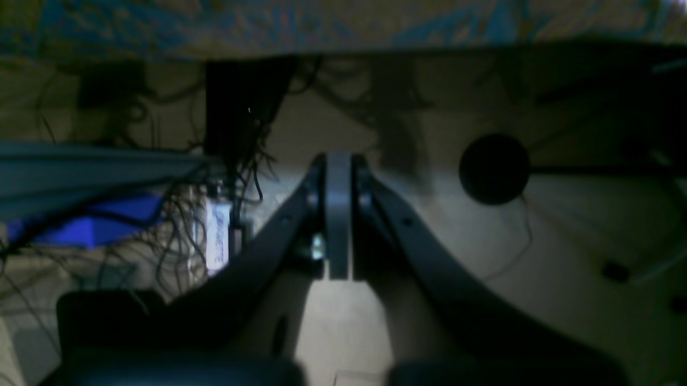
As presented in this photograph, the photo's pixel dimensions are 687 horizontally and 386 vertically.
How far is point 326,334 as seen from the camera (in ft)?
1.610

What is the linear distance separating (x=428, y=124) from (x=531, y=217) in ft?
0.709

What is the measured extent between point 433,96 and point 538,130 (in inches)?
6.63

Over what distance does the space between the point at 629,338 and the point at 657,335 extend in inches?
2.01

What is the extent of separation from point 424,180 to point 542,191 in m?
0.184

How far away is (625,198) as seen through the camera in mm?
458

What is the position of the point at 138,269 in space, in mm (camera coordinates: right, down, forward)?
(-299, 111, 426)

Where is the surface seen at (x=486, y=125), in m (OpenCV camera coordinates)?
(0.219, -0.104, 0.452)

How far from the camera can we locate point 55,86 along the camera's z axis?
1.342ft

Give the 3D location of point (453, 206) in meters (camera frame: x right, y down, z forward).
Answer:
(0.170, 0.021, 0.457)

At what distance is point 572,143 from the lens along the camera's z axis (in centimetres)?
45.0

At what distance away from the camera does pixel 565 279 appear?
1.521 feet

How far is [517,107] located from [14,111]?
2.392 feet

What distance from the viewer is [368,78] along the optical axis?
0.445 metres

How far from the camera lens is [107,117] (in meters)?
0.428

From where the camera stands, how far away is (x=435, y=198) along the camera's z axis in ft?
1.497

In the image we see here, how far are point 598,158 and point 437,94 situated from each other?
269 mm

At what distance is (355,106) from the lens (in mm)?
447
